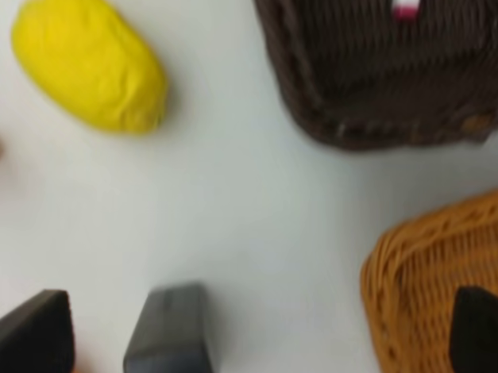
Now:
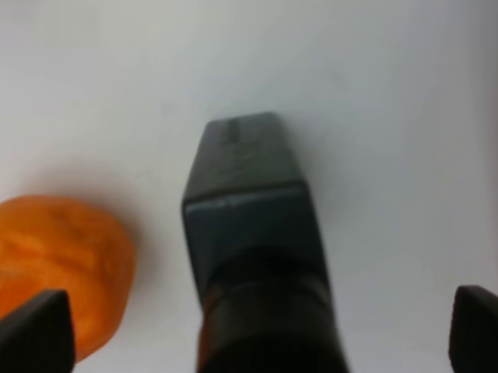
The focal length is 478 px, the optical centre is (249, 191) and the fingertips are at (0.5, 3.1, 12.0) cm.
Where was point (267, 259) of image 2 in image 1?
out of view
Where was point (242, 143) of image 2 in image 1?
[172, 310]
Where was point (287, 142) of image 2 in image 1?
[203, 308]
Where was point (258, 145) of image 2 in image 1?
[182, 313]
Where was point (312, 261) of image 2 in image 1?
out of view
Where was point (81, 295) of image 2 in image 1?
out of view
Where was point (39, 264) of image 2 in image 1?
out of view
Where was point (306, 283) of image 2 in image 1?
out of view
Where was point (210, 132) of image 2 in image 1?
[152, 300]
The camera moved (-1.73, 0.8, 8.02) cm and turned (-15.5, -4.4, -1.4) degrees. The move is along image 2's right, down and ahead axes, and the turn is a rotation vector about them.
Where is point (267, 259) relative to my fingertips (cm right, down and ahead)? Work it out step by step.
Same point in image 1: out of view, so can't triangulate
Estimated depth ≈ 11.7 cm
Right of the camera = (x - centre x) · depth / focal length = (267 - 249) · 11.7 / 478 = 0.4 cm
Down from the camera = (y - centre y) · depth / focal length = (259 - 191) · 11.7 / 478 = 1.7 cm
From the fingertips = (right, down, depth) - fingertips = (0.4, 1.7, 11.7) - (0.5, 3.1, 12.0) = (-0.1, -1.4, -0.3) cm
Would closing now pinch that exact spot? maybe
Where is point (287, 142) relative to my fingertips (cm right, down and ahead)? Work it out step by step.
Same point in image 1: (203, 308)
Lens distortion: small
Corrected for the turn = (203, 308) rotated by (15.5, 4.4, 1.4) degrees = (240, 175)
Shift in x = 240 - 287 = -47 px
Pixels from centre = 240 - 249 = -9 px
Depth = (focal length · move right - pixels from centre · move ahead) / shift = (478 · (-1.73) - (-9) · 8.02) / (-47) = (-826.94 - (-72.18)) / (-47) = -754.76 / (-47) = 16.1 cm
Right of the camera = (x - centre x) · depth / focal length = (287 - 249) · 16.1 / 478 = 1.3 cm
Down from the camera = (y - centre y) · depth / focal length = (142 - 191) · 16.1 / 478 = -1.7 cm
From the fingertips = (right, down, depth) - fingertips = (1.3, -1.7, 16.1) - (0.5, 3.1, 12.0) = (0.8, -4.8, 4.1) cm
Would closing now pinch that exact spot? no
